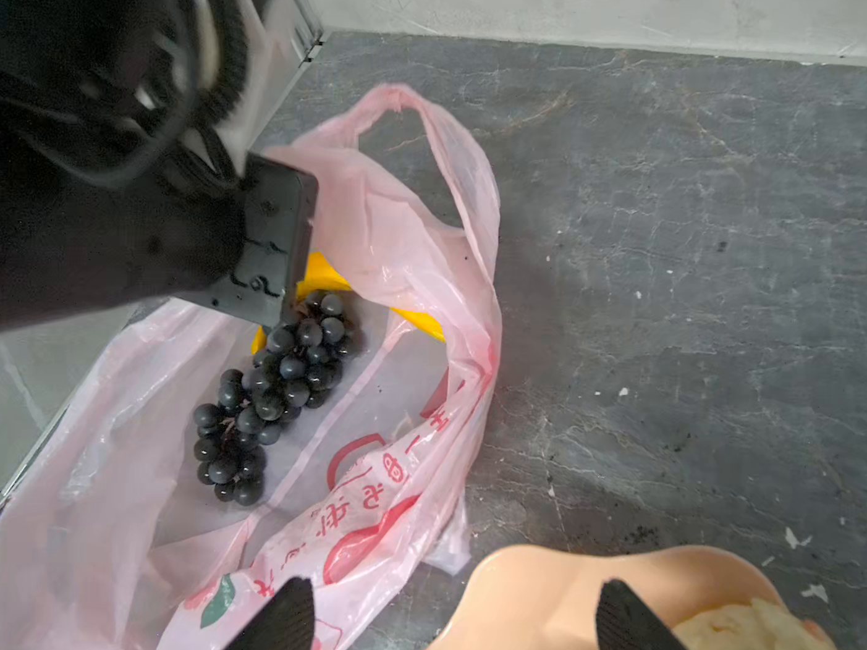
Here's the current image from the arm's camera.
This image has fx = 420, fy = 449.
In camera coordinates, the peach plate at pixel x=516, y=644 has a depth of twenty-two centimetres.
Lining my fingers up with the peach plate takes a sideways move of three centimetres right.
